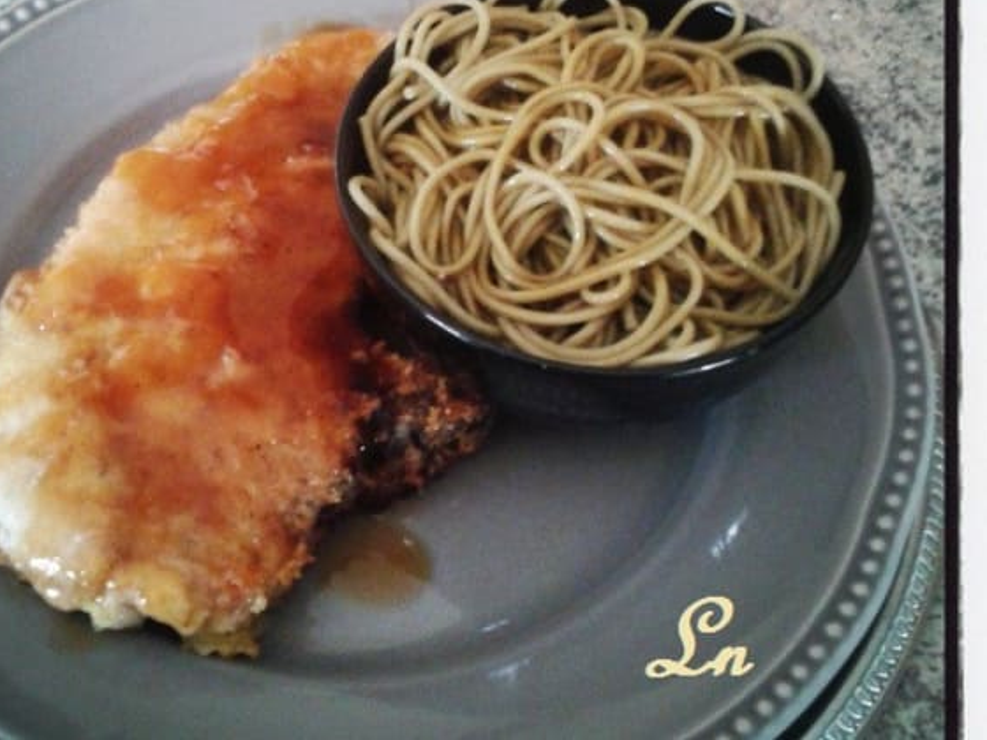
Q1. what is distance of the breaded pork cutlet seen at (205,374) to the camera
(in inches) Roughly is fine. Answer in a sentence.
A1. The distance from the camera to the breaded pork cutlet seen at (205,374) is 17 inches.

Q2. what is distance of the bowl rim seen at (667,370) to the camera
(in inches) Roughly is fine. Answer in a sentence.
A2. The distance from the camera to the bowl rim seen at (667,370) is 16 inches.

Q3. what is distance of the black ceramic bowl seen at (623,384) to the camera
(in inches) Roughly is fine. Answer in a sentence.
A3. The distance from the camera to the black ceramic bowl seen at (623,384) is 16 inches.

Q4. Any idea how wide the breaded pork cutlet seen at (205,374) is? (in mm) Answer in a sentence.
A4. Edge to edge, the breaded pork cutlet seen at (205,374) spans 113 millimetres.

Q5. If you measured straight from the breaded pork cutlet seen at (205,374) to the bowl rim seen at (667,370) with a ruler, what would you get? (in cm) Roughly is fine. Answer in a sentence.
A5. A string stretched from the breaded pork cutlet seen at (205,374) to the bowl rim seen at (667,370) would measure 11 centimetres.

